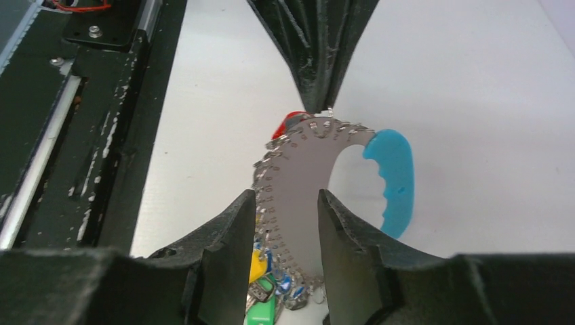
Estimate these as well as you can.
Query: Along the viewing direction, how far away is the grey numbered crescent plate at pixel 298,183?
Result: About 19.2 centimeters.
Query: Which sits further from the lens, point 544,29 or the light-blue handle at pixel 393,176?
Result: Point 544,29.
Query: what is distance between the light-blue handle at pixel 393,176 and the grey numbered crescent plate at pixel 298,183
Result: About 7.2 centimeters.
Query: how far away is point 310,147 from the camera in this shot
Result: About 18.1 centimeters.
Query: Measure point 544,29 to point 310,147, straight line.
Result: About 67.0 centimeters.
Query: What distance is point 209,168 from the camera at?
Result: About 29.8 centimeters.
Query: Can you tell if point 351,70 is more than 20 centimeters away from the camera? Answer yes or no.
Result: Yes.
